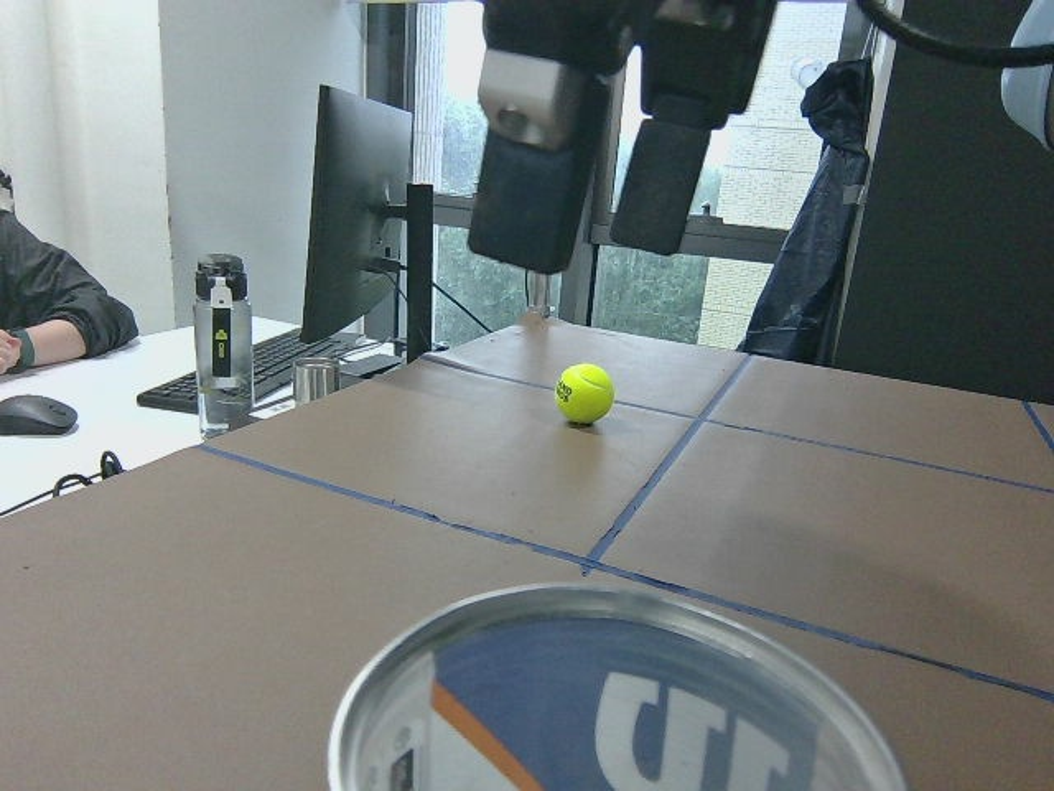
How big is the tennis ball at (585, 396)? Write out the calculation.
Actual span ≈ 6.7 cm
Edge pixels: (570, 366), (597, 419)
Apparent span = sqrt((597 - 570)^2 + (419 - 366)^2) = 59 px
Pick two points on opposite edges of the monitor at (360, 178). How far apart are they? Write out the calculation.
Actual span ≈ 31.3 cm
Edge pixels: (350, 323), (366, 99)
Apparent span = sqrt((366 - 350)^2 + (323 - 99)^2) = 225 px
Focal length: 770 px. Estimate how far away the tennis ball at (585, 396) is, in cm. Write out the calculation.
Depth = focal length * actual span / apparent span = 770 * 6.7 / 59 = 87.4 cm
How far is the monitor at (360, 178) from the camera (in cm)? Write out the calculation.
Depth = focal length * actual span / apparent span = 770 * 31.3 / 225 = 107.1 cm
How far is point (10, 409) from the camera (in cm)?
97.4
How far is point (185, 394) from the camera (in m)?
1.133
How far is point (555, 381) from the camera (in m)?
1.038
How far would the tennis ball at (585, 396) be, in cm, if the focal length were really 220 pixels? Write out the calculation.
Depth = focal length * actual span / apparent span = 220 * 6.7 / 59 = 25.0 cm
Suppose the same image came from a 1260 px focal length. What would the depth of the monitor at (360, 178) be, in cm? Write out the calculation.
Depth = focal length * actual span / apparent span = 1260 * 31.3 / 225 = 175.3 cm
